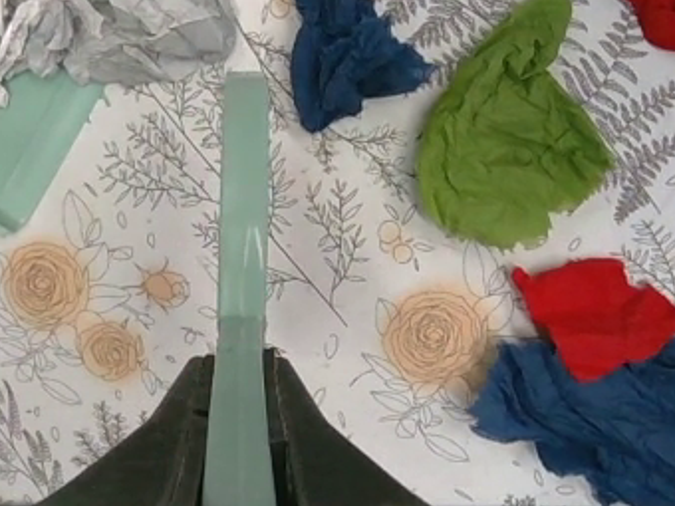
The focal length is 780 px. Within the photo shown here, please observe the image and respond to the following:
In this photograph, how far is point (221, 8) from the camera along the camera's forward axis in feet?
1.045

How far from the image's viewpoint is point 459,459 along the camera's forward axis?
1.113ft

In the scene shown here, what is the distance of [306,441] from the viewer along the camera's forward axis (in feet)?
0.331

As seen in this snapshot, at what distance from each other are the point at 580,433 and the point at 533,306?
5.5 cm

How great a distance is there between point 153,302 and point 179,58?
0.105m

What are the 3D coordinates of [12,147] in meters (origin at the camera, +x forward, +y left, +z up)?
(0.329, 0.142, 0.046)

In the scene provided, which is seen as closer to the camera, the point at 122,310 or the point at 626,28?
the point at 626,28

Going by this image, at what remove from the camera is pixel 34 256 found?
0.335m

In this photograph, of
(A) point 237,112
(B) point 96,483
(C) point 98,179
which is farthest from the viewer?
(C) point 98,179

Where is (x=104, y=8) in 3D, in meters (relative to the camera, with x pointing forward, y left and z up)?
(0.321, 0.098, 0.103)

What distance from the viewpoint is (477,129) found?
1.002 feet

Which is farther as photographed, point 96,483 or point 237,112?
point 237,112

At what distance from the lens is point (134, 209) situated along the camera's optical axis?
33.0 cm

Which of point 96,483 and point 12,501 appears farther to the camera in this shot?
point 12,501

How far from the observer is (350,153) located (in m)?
0.325

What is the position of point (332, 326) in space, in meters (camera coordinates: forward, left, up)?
(0.334, 0.003, -0.031)

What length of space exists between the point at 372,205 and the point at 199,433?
0.232 metres

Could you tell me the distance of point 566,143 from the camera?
30.8cm

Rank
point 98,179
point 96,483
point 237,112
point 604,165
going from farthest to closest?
point 98,179 > point 604,165 > point 237,112 > point 96,483

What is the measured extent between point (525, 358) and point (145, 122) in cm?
18.3

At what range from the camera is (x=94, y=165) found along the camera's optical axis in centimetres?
32.9

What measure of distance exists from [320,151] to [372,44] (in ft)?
0.193

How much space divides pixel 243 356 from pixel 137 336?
0.230 meters
